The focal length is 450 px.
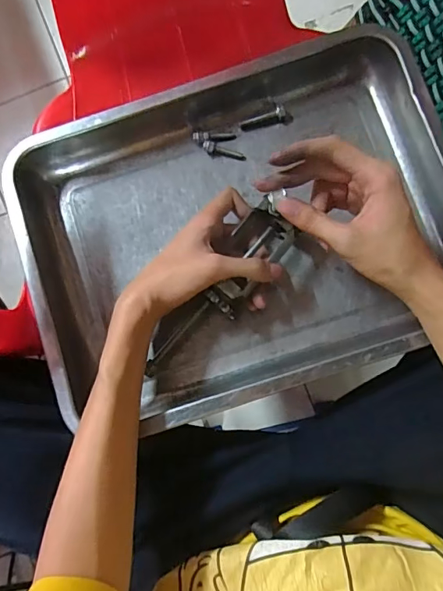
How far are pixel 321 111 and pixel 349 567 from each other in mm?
413

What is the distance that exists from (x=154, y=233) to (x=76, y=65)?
0.190 meters

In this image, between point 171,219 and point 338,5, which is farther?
point 338,5

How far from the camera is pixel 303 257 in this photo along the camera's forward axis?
0.431 metres

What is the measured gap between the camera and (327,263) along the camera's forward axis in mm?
425

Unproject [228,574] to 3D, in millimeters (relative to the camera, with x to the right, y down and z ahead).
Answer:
(6, 234, 374)

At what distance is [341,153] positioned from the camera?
0.320m

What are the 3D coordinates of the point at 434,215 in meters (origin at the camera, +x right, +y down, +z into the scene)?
(0.197, -0.074, 0.410)

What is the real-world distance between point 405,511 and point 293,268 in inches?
9.68

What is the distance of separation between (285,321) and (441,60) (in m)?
0.514

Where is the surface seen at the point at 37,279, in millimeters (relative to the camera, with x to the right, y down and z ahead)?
(-165, -14, 398)

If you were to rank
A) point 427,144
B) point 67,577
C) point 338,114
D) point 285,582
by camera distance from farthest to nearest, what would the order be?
1. point 338,114
2. point 427,144
3. point 285,582
4. point 67,577

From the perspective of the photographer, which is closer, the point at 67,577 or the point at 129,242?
the point at 67,577

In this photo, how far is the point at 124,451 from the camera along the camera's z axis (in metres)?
0.341

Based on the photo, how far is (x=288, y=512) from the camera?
0.414 m

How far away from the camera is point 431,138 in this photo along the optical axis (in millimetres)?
391

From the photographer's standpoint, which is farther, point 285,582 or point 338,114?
point 338,114

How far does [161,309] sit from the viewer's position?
1.194 feet

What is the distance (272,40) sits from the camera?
0.464 metres

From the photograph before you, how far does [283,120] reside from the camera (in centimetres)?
44.6

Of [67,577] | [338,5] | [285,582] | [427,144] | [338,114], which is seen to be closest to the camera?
[67,577]

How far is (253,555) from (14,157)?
410 millimetres

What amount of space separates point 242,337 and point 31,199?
0.787 feet
